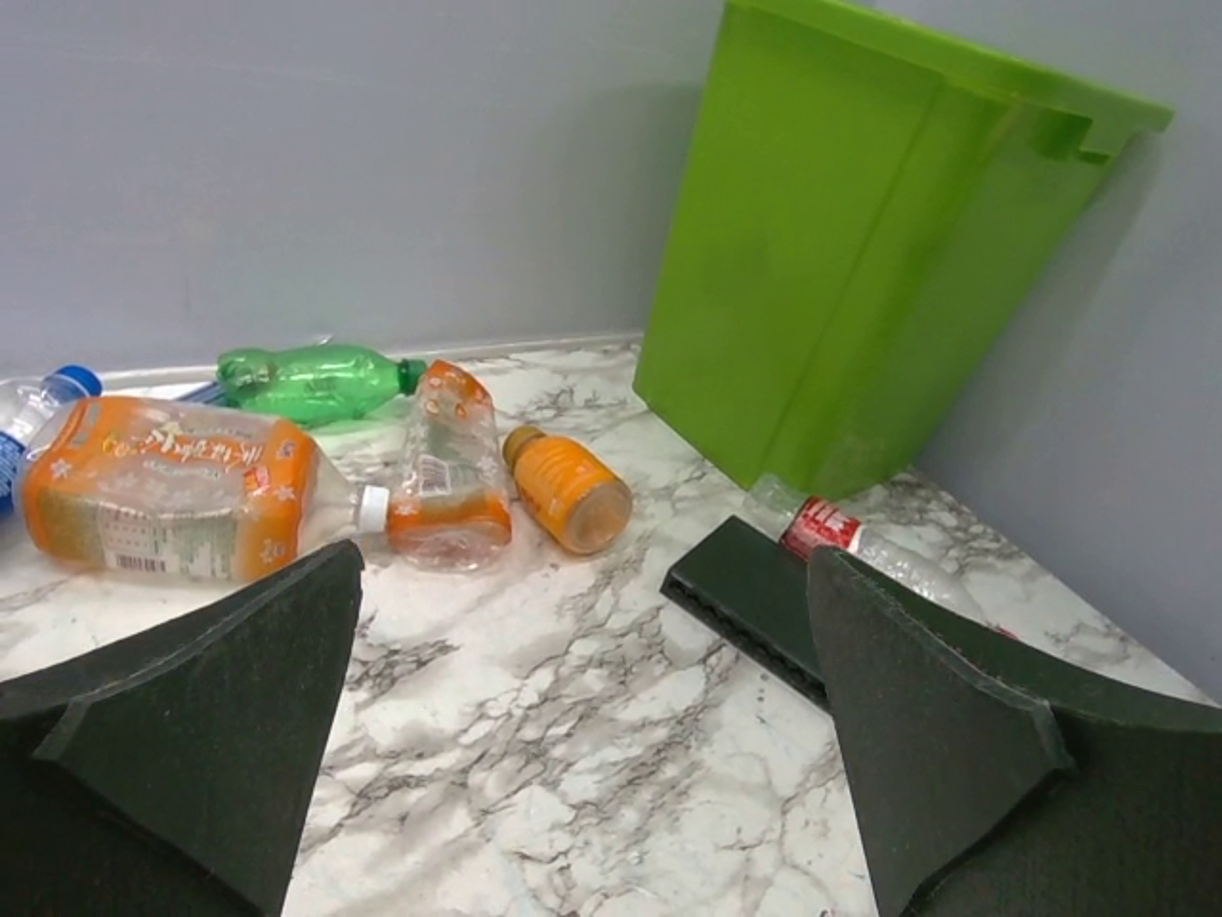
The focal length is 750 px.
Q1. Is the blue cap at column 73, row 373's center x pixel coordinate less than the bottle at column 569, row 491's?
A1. yes

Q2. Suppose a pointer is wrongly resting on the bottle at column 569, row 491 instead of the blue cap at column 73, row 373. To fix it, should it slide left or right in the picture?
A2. left

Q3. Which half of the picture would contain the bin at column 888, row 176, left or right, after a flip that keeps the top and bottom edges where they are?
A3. left

